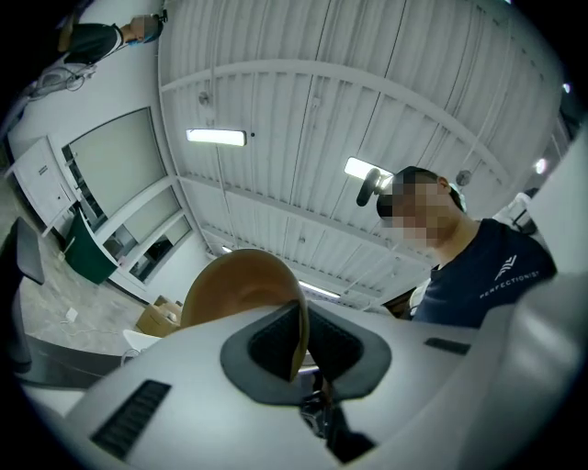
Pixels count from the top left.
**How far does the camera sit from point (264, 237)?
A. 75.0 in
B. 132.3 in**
B. 132.3 in

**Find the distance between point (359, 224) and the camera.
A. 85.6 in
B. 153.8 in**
A. 85.6 in

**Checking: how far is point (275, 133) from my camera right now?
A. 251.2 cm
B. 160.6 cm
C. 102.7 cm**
B. 160.6 cm

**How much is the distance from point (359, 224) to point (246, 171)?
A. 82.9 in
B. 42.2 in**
A. 82.9 in

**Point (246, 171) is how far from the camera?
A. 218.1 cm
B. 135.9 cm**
A. 218.1 cm

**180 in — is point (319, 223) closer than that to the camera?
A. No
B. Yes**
B. Yes

